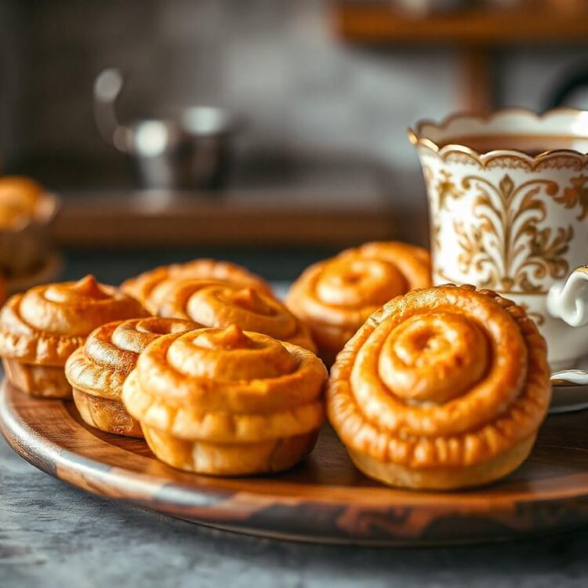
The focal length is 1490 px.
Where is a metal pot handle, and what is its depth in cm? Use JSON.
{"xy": [107, 108], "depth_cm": 159.3}
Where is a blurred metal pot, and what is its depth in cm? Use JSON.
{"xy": [168, 140], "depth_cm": 151.3}
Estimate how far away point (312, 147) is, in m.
1.758
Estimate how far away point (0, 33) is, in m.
1.638
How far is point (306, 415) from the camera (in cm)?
76.3
